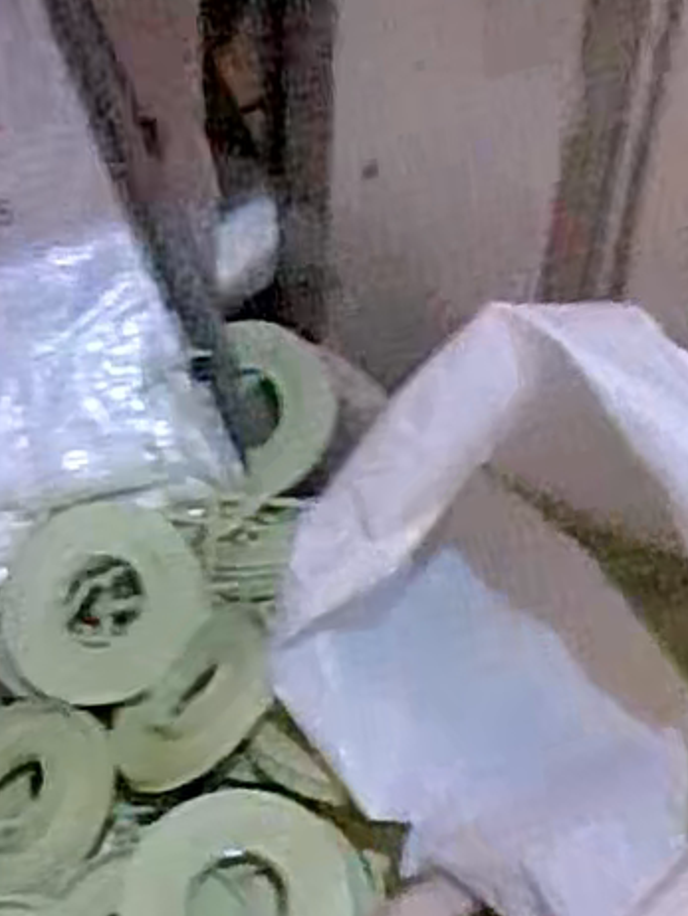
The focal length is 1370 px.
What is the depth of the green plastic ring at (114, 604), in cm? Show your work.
Edge pixels: (0, 604), (211, 604)
True size ≈ 14.6 cm
Apparent size = 211 - 0 = 211 px
Distance = focal length × true size / apparent size = 1370 × 14.6 / 211 = 94.8 cm
